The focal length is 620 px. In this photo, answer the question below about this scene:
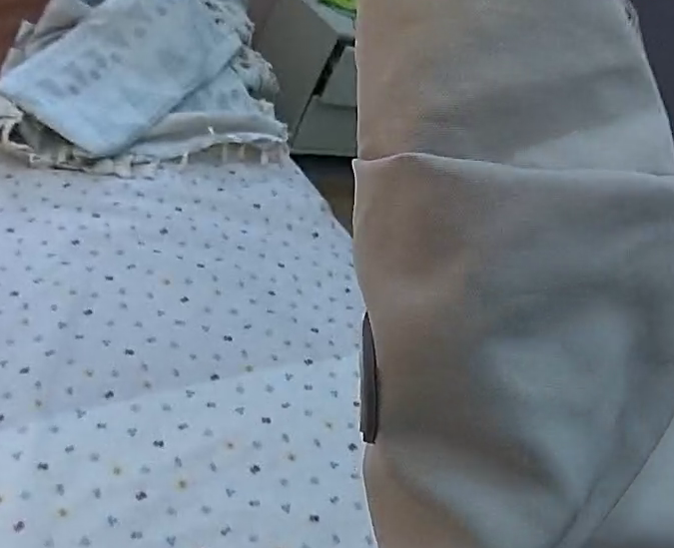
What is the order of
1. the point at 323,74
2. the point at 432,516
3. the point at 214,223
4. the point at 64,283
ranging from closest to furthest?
the point at 432,516 → the point at 64,283 → the point at 214,223 → the point at 323,74

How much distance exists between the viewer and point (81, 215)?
54.6cm

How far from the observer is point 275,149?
72.9 cm

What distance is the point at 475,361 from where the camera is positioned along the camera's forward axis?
0.316ft

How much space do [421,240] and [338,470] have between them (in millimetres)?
366

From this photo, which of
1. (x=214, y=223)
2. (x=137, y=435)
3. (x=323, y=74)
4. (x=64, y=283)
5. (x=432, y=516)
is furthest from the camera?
(x=323, y=74)

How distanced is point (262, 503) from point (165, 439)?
0.08 meters

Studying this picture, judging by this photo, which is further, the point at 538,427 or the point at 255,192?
the point at 255,192

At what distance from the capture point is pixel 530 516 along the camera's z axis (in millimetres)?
95

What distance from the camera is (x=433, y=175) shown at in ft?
0.31

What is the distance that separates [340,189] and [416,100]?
153.5 cm

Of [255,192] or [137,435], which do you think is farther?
[255,192]

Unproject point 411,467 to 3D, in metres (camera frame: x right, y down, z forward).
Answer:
(0.012, 0.032, 0.098)

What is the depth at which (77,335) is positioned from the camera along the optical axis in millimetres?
447

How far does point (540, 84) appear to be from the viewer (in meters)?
0.10

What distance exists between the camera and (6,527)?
12.37 inches

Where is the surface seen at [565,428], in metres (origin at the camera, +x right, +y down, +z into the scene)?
(0.040, 0.026, 0.099)

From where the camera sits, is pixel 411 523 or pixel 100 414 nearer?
pixel 411 523

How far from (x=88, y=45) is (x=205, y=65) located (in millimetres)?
161

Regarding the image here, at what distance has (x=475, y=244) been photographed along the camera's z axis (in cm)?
9.5

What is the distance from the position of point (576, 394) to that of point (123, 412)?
0.37 meters

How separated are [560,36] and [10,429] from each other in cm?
39.8

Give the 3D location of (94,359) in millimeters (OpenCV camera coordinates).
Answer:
(-183, 53, 435)
